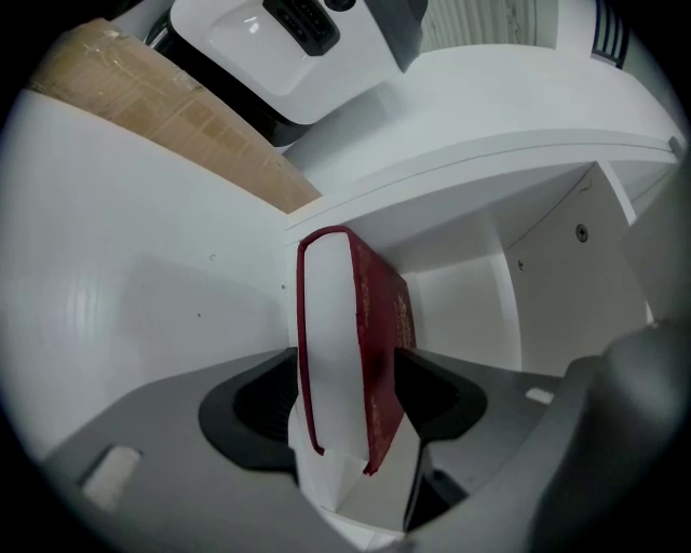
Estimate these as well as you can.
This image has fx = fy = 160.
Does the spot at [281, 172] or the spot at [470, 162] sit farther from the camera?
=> the spot at [281, 172]
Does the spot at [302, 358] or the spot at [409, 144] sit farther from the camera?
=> the spot at [409, 144]
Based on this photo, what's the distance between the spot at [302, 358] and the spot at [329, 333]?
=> 2.6 centimeters
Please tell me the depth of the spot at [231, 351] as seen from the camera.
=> 7.4 centimeters
